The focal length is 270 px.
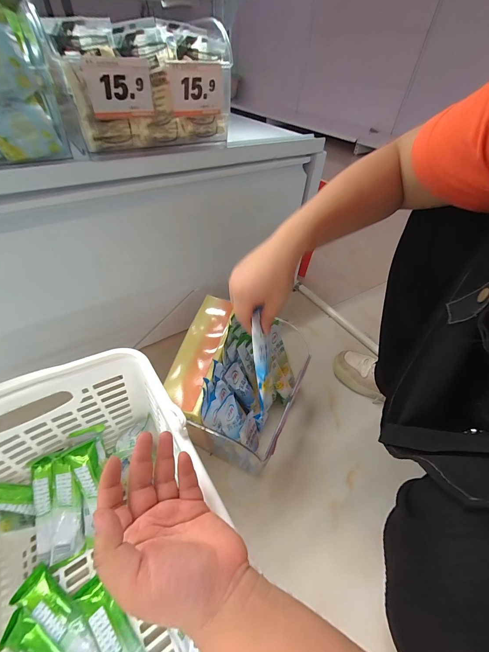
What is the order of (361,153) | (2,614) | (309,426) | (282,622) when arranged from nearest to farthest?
(282,622)
(2,614)
(309,426)
(361,153)

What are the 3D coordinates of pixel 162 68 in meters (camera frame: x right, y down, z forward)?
(-0.111, -0.349, 0.366)

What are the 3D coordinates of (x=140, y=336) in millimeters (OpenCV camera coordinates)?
(-245, 25, 627)

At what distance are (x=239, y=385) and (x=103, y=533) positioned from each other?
32.1cm

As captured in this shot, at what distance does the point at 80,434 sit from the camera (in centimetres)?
38.2

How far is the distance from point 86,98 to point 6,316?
350mm

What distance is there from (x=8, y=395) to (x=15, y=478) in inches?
5.66

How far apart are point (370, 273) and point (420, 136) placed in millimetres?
599

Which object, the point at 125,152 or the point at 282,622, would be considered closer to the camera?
the point at 282,622

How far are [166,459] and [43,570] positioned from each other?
30.9 centimetres

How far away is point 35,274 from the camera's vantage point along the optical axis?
0.436 metres

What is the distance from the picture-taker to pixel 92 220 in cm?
42.8

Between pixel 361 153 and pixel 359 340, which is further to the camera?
pixel 361 153

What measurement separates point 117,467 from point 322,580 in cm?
36.1

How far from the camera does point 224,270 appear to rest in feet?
2.014

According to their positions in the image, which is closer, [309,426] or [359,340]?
[309,426]

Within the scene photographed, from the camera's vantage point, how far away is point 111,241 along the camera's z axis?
46.8cm

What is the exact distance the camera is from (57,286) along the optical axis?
0.464 metres

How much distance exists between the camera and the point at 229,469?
0.476m

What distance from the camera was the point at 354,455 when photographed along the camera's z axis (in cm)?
49.3

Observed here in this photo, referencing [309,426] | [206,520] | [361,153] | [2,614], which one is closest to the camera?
[206,520]

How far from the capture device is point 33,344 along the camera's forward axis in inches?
19.24

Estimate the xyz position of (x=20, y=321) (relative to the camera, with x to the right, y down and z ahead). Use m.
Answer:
(-0.385, -0.007, 0.457)
